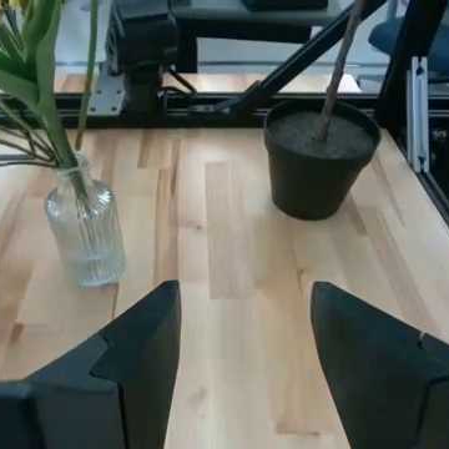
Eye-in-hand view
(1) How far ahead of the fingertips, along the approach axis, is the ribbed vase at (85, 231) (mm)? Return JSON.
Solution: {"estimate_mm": 225}
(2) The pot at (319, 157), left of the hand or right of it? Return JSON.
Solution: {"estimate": "right"}
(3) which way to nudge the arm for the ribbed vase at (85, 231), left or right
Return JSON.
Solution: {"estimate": "left"}
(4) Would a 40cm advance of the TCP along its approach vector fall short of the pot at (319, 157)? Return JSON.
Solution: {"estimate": false}
